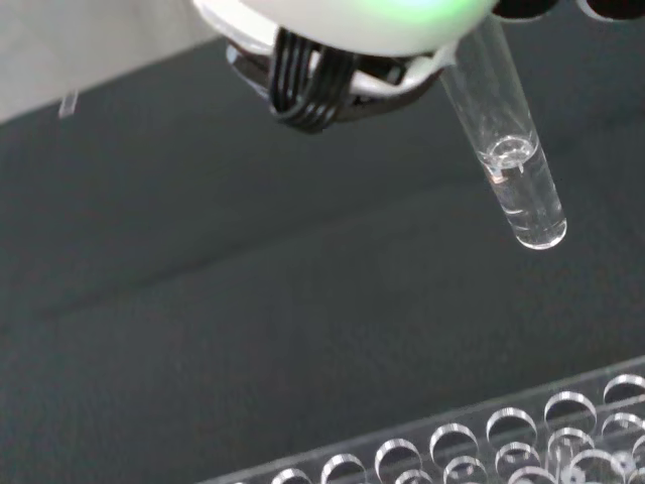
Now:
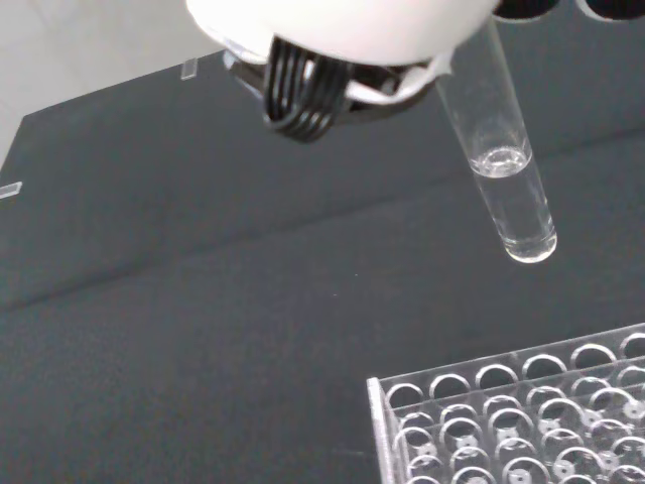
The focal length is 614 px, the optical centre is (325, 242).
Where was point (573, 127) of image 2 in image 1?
[442, 159]
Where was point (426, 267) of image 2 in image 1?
[278, 327]
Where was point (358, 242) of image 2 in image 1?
[211, 299]
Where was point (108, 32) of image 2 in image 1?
out of view
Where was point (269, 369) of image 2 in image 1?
[98, 458]
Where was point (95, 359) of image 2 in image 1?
out of view
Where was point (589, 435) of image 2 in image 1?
out of view
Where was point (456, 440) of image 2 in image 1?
out of view
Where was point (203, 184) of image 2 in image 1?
[60, 236]
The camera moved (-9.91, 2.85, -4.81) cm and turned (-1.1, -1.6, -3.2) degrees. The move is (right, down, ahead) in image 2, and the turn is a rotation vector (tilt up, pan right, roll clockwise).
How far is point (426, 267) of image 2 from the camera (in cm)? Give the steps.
Same point in image 1: (278, 327)
Lens distortion: small
Corrected for the turn = (278, 327) rotated by (1.1, 1.6, 3.2) degrees = (291, 313)
Parallax in x = 291 - 426 = -135 px
Pixels from centre = 291 - 325 = -34 px
Depth = (focal length * move right - pixels from centre * move ahead) / parallax = (614 * (-9.91) - (-34) * (-4.81)) / (-135) = (-6084.74 - 163.54) / (-135) = -6248.28 / (-135) = 46.3 cm
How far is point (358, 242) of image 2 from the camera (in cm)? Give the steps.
Same point in image 1: (211, 299)
Lens distortion: small
Corrected for the turn = (211, 299) rotated by (1.1, 1.6, 3.2) degrees = (226, 281)
Parallax in x = 226 - 358 = -132 px
Pixels from centre = 226 - 325 = -99 px
Depth = (focal length * move right - pixels from centre * move ahead) / parallax = (614 * (-9.91) - (-99) * (-4.81)) / (-132) = (-6084.74 - 476.19) / (-132) = -6560.93 / (-132) = 49.7 cm
